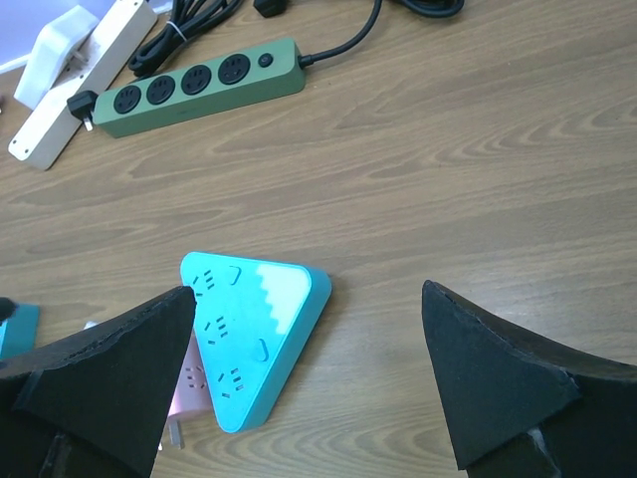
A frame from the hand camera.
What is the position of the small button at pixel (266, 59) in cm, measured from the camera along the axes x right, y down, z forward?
(-5.3, -17.9, 38.5)
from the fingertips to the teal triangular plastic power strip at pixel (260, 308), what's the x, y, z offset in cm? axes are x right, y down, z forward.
(-3.9, 3.0, 14.4)
